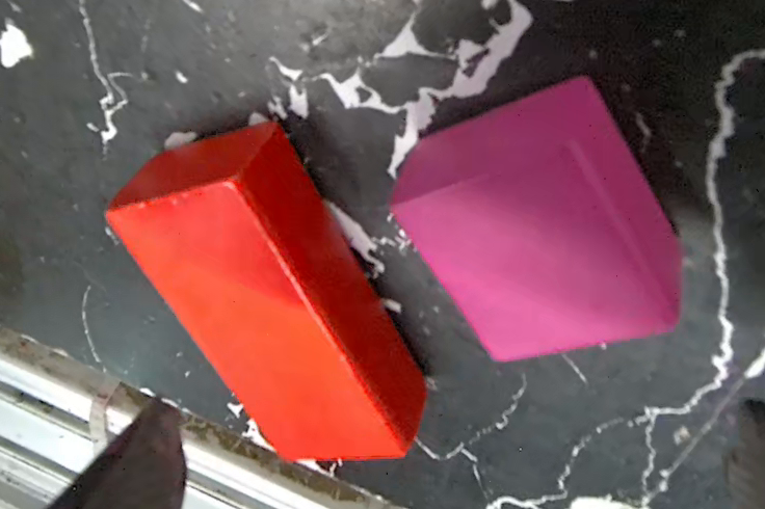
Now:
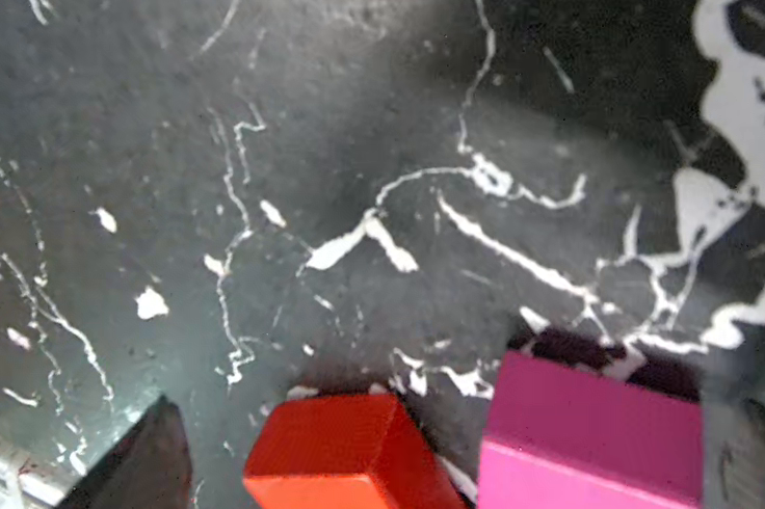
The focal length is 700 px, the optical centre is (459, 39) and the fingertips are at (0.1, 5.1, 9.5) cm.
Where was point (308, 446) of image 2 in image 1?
[177, 170]
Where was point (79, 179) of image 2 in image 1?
out of view
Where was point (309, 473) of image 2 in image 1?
[175, 191]
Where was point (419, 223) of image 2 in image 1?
out of view
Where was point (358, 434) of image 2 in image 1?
[231, 151]
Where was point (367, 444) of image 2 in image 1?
[239, 154]
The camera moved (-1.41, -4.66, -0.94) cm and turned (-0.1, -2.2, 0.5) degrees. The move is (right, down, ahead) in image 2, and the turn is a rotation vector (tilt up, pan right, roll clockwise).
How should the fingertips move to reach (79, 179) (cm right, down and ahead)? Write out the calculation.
Same point in image 1: out of view, so can't triangulate
Estimated depth ≈ 12.3 cm
Right of the camera ≈ -6.7 cm
Down from the camera ≈ 2.3 cm
Offset = (right, down, depth) − fingertips = (-6.7, 2.3, 12.3) − (0.1, 5.1, 9.5) = (-6.8, -2.8, 2.8) cm
Would the fingertips close on that exact spot? no
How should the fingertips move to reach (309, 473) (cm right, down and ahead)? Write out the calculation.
Same point in image 1: (175, 191)
Lens distortion: small
Corrected for the turn = (175, 191) rotated by (0.1, 2.2, -0.5) degrees = (207, 190)
Parallax in y = 190 − 473 = -283 px
Pixels from centre = 190 − 39 = 151 px
Depth = (focal length × move down − pixels from centre × move ahead) / parallax = (700 × (-4.66) − 151 × (-0.94)) / (-283) = (-3262 − (-141.94)) / (-283) = -3120.06 / (-283) = 11.0 cm
Right of the camera ≈ -2.4 cm
Down from the camera ≈ 6.4 cm
Offset = (right, down, depth) − fingertips = (-2.4, 6.4, 11.0) − (0.1, 5.1, 9.5) = (-2.5, 1.3, 1.5) cm
Would the fingertips close on that exact spot? no
